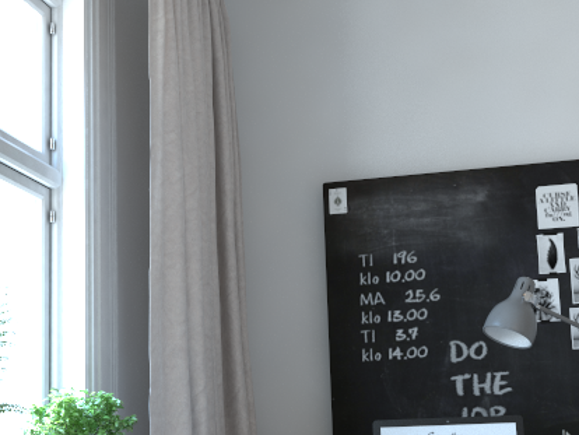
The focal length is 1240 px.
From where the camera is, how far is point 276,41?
451 centimetres

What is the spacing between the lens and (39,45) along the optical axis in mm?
3639

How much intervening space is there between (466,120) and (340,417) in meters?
1.10

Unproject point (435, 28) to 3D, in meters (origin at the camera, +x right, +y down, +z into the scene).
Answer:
(0.51, -0.66, 4.38)

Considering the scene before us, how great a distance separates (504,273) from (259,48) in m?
1.21

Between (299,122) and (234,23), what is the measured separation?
464mm

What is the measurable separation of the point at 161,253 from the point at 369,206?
3.27ft

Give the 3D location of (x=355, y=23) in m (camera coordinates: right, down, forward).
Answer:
(0.23, -0.69, 4.45)

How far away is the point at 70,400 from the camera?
10.4 ft

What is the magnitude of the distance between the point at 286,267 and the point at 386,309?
399mm

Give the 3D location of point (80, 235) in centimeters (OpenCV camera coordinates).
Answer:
(-61, 5, 356)

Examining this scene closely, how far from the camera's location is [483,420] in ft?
12.1

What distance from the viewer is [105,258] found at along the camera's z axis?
12.0 feet

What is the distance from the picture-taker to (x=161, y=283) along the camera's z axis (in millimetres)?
3486

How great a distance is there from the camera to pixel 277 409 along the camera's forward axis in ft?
13.9

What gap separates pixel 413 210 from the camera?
4.21 meters

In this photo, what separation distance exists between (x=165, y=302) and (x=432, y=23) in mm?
1515

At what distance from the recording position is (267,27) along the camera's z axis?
4.53 meters
